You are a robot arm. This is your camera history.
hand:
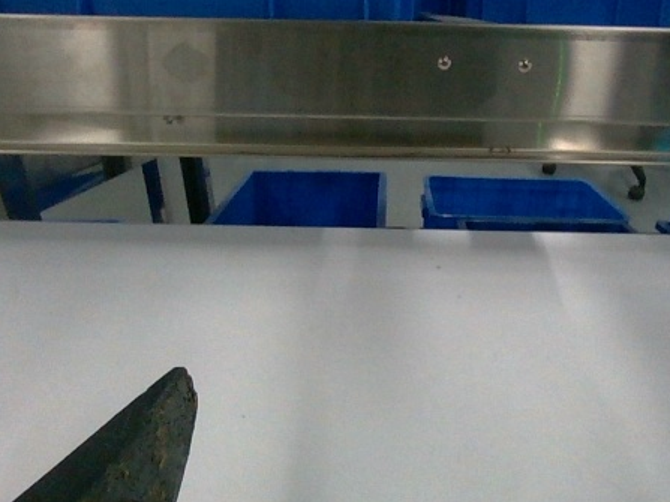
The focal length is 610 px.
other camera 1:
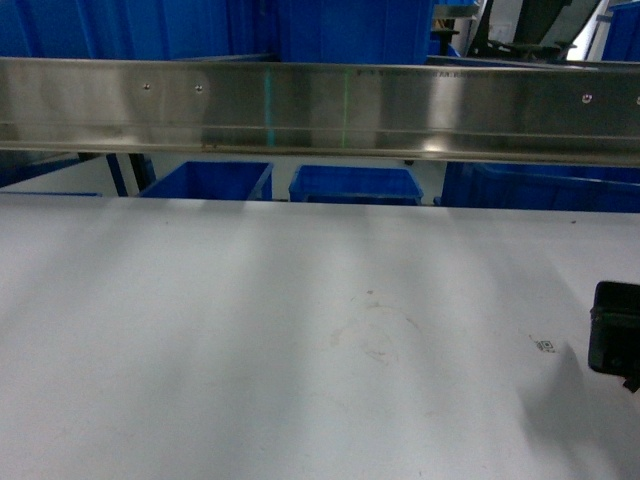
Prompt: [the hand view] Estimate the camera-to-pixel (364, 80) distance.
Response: 423 millimetres.

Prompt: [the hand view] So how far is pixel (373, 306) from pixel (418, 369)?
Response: 76 millimetres.

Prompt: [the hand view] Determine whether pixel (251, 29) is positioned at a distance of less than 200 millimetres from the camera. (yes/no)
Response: No.

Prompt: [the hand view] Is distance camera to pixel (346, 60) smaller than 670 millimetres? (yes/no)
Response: Yes.

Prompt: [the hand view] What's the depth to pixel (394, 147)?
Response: 431 millimetres.

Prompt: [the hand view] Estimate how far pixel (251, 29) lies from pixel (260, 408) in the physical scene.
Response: 247 millimetres.

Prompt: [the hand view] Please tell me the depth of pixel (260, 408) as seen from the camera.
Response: 367 millimetres.

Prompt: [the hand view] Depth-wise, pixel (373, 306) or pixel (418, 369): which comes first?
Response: Pixel (418, 369).

